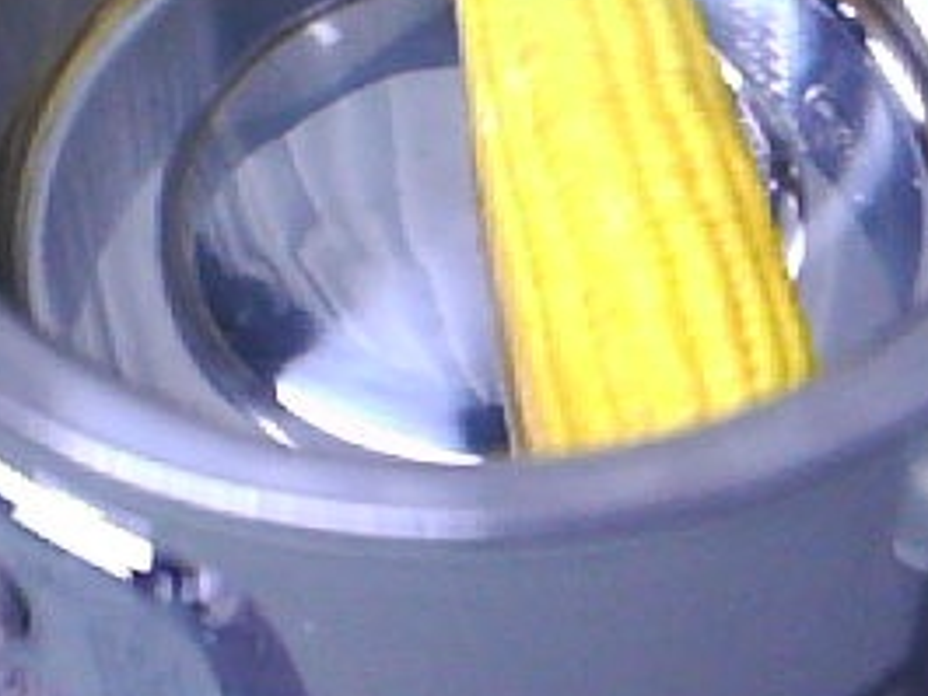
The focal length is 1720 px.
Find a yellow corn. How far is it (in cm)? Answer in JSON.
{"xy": [649, 316], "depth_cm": 27.2}
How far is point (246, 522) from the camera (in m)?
0.227
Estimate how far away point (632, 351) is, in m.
0.269
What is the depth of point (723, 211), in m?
0.288
